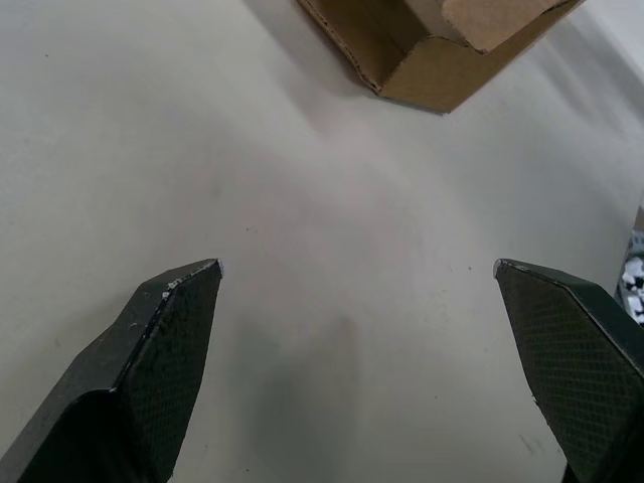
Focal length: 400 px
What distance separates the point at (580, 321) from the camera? roughly 6.6 centimeters
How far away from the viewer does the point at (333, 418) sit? roughly 10.8 centimeters
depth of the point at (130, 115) roughly 11.5 centimeters
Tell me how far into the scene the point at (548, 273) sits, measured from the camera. roughly 8.1 centimeters
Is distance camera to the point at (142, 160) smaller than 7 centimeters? nope
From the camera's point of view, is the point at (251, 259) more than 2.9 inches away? yep
